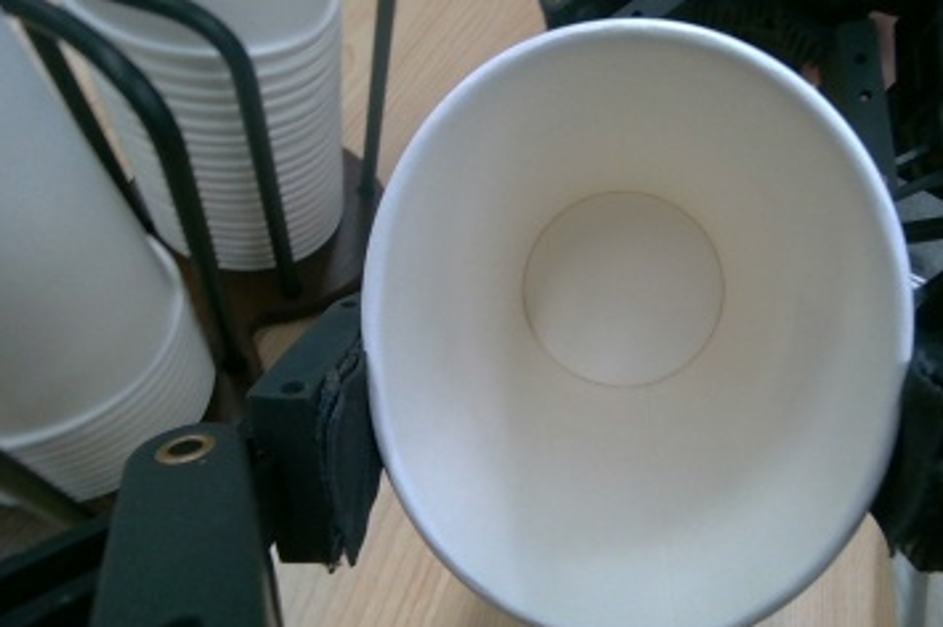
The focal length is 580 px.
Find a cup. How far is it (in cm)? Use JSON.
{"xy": [636, 309], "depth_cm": 14.0}
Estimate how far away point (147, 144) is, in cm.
18.2
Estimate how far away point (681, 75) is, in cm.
8.2
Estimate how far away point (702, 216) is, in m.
0.122
